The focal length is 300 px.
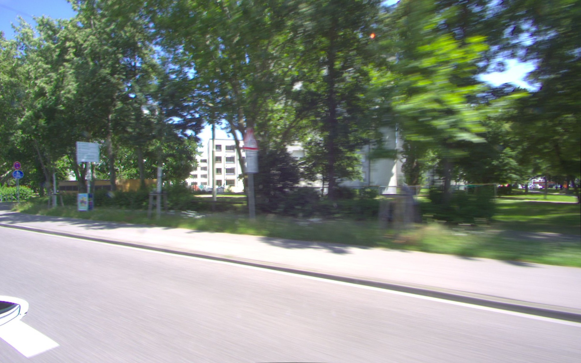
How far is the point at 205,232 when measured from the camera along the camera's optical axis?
380 inches

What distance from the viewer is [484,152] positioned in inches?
400

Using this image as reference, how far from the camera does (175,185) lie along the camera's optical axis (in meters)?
19.3

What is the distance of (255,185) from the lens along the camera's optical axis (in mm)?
14635

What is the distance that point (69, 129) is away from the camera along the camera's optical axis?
18.4 m

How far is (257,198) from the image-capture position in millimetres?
14848

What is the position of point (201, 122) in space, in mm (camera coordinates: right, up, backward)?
(-3859, 2677, -12918)

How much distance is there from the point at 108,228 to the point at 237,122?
8.22m

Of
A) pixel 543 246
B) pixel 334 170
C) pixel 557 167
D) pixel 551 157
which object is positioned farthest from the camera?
pixel 551 157

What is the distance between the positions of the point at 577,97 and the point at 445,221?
5.63 m

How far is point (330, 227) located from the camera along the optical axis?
8232 mm

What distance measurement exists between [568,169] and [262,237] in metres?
25.7

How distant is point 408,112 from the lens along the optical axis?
20.8 feet

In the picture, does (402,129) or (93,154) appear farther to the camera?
(93,154)

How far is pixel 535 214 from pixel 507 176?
20722mm

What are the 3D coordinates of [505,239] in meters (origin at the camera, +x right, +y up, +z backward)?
(4.79, -1.13, -6.64)

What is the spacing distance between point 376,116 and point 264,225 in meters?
4.50

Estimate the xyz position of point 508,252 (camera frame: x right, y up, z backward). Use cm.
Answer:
(448, -130, -613)

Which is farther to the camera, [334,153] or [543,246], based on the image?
[334,153]

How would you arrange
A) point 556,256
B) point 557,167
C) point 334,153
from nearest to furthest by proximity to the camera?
1. point 556,256
2. point 334,153
3. point 557,167

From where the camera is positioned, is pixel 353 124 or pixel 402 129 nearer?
pixel 402 129

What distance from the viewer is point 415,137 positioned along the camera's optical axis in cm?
717

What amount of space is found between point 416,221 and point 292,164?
7624 millimetres
